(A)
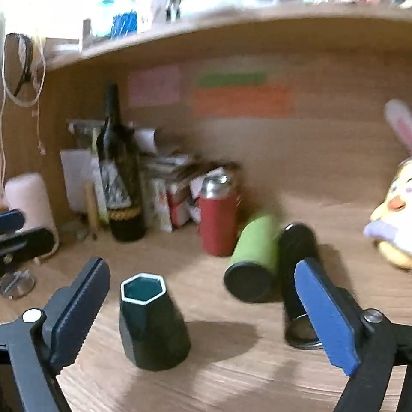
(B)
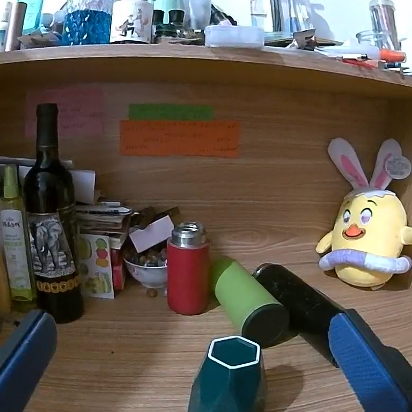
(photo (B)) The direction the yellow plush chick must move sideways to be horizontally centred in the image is left.
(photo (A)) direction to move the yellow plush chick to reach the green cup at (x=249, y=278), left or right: left
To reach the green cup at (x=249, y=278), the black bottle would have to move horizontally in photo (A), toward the right.
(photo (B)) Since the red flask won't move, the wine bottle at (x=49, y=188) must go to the right in the image to meet it.
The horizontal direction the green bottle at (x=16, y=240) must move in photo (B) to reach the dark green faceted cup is right.
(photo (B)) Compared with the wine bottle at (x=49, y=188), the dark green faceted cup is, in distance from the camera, closer.
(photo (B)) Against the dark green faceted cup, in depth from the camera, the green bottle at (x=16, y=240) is farther.
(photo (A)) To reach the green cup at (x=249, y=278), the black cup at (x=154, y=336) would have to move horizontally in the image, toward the right.
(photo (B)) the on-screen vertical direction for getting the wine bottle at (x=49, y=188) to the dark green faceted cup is down
